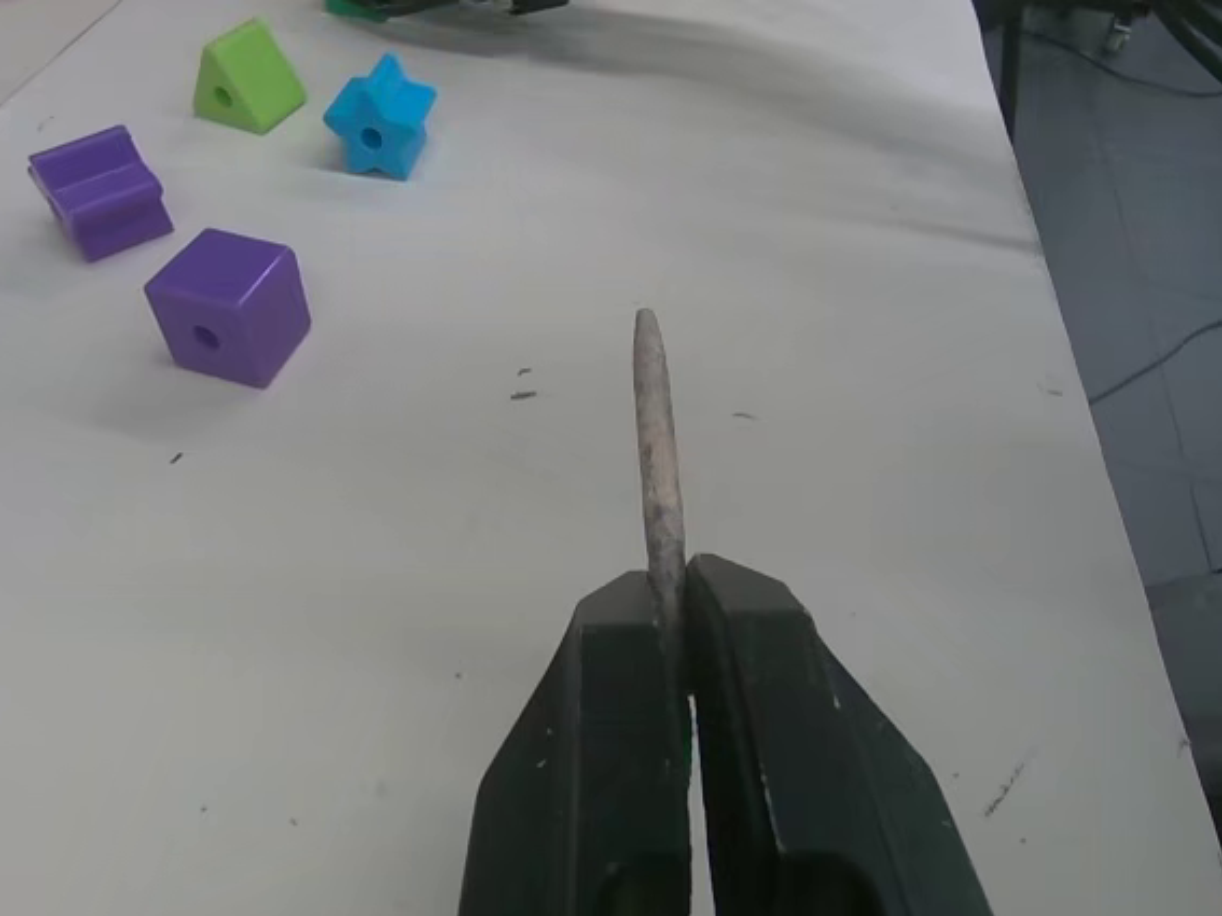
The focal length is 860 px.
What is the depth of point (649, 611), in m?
0.083
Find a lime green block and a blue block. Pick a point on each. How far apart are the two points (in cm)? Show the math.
Lime green block: pixel (248, 87), depth ≈ 31.5 cm
Blue block: pixel (378, 113), depth ≈ 28.8 cm
Gap across the image ≈ 6.0 cm
Depth gap = 31.5 − 28.8 = 2.7 cm
Total distance = √(gap across the image² + depth gap²) = √(6.0² + 2.7²) = 6.6 cm
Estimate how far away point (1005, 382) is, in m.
0.256
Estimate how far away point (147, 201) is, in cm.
26.5
